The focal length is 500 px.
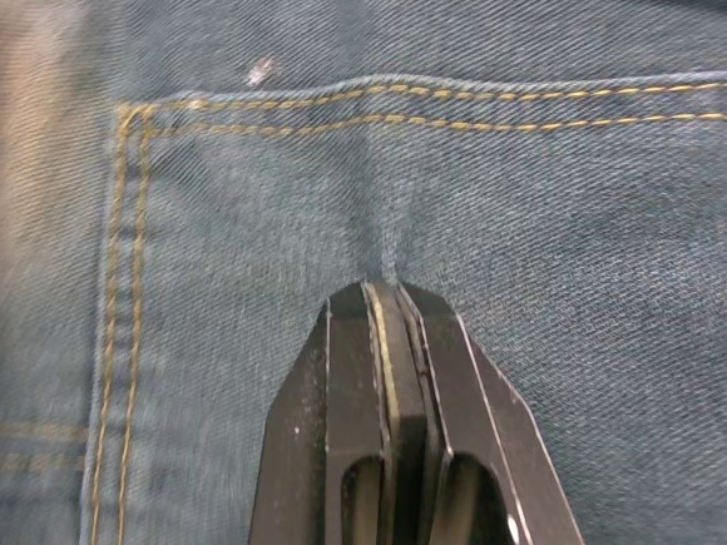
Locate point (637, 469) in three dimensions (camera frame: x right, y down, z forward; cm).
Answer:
(4.6, 3.3, 8.3)

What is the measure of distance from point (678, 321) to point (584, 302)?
0.66 inches

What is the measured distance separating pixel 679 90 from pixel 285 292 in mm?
86

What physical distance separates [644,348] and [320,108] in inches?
3.19

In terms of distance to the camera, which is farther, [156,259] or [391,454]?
[156,259]

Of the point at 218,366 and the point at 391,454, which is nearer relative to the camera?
the point at 391,454

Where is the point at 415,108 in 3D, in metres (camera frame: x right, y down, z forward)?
(0.011, -0.034, 0.104)

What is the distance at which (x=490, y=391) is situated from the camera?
6.4cm

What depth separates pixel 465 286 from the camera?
0.095 m

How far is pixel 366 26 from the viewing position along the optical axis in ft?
0.358

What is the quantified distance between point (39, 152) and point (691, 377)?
150mm

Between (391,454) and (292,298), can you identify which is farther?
(292,298)

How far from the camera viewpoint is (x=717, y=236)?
8.9cm

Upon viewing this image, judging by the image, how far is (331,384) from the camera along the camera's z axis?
0.063 meters

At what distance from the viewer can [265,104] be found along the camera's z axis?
113 mm

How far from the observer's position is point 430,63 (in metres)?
0.105

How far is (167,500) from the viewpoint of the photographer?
10.3 cm

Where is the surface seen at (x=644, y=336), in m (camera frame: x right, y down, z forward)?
(0.050, 0.011, 0.088)

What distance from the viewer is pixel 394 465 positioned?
0.062 metres

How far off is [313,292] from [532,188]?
48mm

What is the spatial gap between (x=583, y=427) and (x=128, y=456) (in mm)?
91
